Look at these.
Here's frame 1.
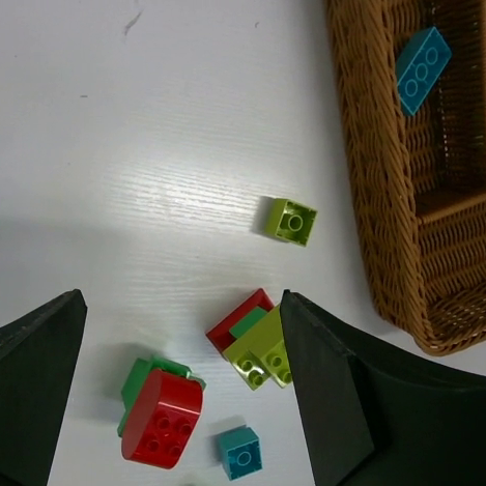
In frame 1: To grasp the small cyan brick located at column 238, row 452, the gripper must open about 0.036 metres.
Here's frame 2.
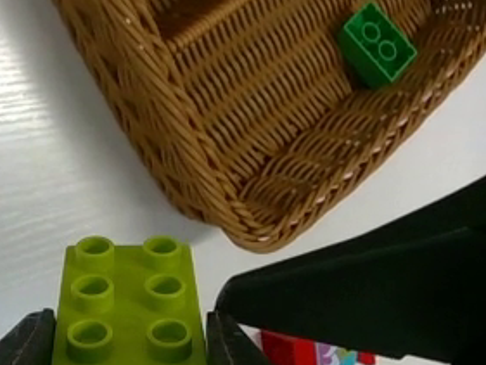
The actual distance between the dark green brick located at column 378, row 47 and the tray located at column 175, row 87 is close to 0.187 metres.
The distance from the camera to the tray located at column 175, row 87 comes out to 0.318 metres.
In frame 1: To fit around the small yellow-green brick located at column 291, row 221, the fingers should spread 0.037 metres.
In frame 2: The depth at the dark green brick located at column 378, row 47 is 0.437 metres.
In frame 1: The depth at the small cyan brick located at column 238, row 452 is 0.349 metres.
